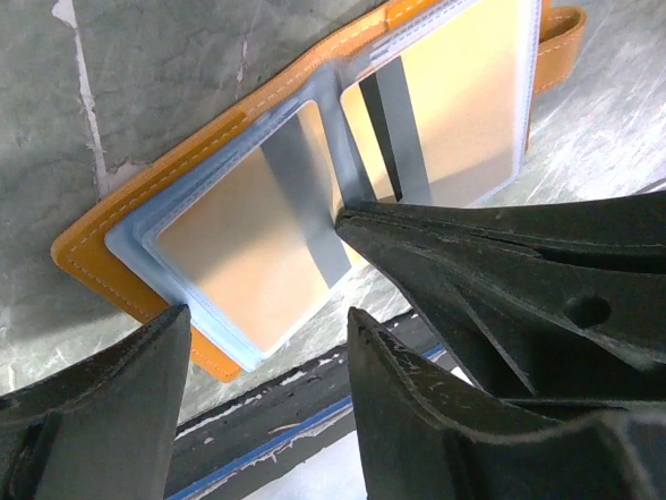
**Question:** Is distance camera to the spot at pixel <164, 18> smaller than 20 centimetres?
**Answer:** yes

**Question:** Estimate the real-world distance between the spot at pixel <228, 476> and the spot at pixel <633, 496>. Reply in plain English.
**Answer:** It's about 26.6 centimetres.

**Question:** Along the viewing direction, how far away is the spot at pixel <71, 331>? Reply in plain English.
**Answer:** Roughly 13.4 centimetres.

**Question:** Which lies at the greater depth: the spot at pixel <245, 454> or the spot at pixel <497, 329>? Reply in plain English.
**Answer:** The spot at pixel <245, 454>, by depth.

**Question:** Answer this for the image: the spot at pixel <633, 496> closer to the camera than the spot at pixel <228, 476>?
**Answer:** yes

